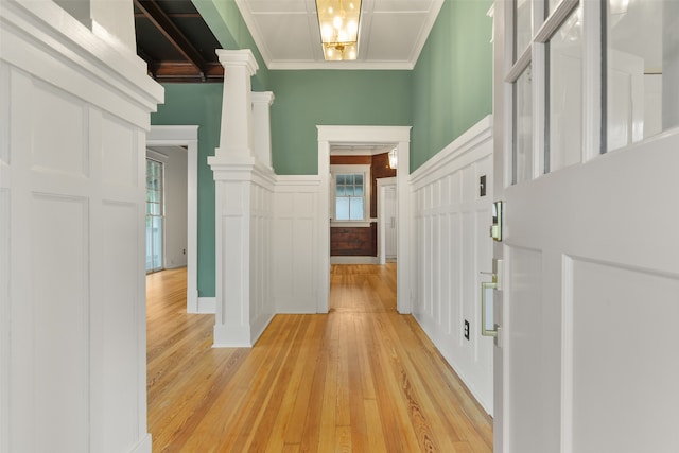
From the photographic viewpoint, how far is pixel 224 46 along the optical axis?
2.97 metres

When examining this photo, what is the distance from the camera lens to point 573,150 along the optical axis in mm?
640

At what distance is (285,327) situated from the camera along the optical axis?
357 centimetres

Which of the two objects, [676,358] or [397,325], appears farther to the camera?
[397,325]

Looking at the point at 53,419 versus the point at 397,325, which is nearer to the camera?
the point at 53,419

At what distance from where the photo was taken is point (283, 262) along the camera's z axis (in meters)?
4.13

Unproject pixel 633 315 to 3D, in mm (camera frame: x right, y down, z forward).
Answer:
(359, 109, 459)

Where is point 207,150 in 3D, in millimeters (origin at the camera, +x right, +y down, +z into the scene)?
(-1519, -879, 4324)

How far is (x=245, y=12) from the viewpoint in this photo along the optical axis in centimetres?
308

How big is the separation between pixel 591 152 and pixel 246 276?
9.07 ft

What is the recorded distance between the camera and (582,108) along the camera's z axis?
575 millimetres

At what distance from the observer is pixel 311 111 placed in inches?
165

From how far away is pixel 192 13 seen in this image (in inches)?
128

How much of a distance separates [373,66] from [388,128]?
71cm

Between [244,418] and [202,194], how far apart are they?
2959mm

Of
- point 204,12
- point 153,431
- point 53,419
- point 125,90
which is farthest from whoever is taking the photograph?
point 204,12

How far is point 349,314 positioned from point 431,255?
126cm

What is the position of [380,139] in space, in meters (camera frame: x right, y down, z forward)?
(0.46, -0.97, 4.19)

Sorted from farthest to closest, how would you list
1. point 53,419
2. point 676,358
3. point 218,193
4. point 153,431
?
point 218,193, point 153,431, point 53,419, point 676,358

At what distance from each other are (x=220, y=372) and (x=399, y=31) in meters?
3.25

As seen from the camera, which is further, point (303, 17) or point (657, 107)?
point (303, 17)

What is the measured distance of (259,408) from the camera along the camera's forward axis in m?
1.97

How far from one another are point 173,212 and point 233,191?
6153mm
